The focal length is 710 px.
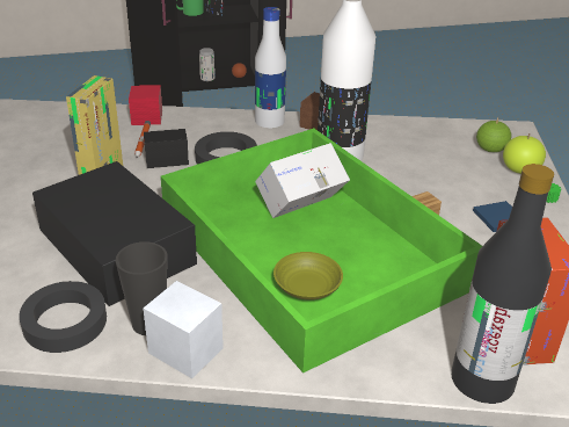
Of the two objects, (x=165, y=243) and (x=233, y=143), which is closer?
(x=165, y=243)

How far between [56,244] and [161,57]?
1.940 metres

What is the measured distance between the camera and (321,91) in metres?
1.241

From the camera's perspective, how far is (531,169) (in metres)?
0.723

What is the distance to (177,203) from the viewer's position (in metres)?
1.086

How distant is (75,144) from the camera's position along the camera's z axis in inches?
45.79

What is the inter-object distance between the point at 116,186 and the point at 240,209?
0.209m

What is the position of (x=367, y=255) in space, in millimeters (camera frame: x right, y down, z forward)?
(125, 64, 1081)

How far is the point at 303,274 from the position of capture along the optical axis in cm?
103.5

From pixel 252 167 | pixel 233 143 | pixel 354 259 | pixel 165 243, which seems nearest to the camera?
pixel 165 243

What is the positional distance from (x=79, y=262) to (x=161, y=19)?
1963 mm

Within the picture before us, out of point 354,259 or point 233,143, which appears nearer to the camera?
point 354,259

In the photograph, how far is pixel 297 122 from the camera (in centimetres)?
142.9

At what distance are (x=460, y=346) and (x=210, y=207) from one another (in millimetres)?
489

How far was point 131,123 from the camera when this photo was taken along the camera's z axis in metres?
1.402

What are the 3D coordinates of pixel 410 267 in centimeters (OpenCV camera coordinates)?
(18.6, 7.9, 106.1)

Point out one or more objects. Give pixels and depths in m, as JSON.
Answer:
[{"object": "block", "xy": [166, 147], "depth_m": 1.256}, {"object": "cup", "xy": [141, 283], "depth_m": 0.870}, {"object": "box", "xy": [301, 180], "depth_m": 1.110}]

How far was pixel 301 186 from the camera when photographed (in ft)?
3.629
